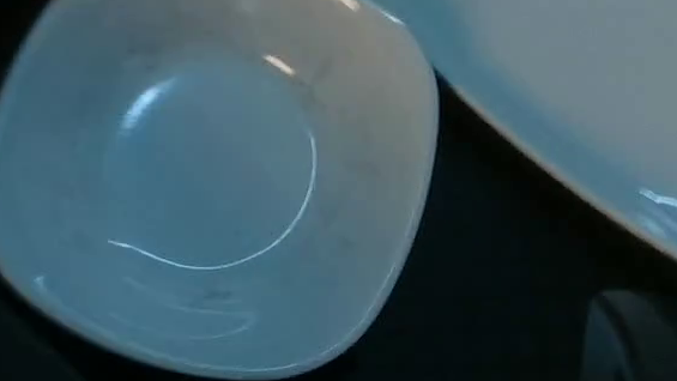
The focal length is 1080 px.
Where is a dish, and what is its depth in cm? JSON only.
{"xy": [200, 153], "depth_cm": 32.6}
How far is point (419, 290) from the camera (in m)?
0.32
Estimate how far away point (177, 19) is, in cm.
32.4
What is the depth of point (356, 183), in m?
0.32
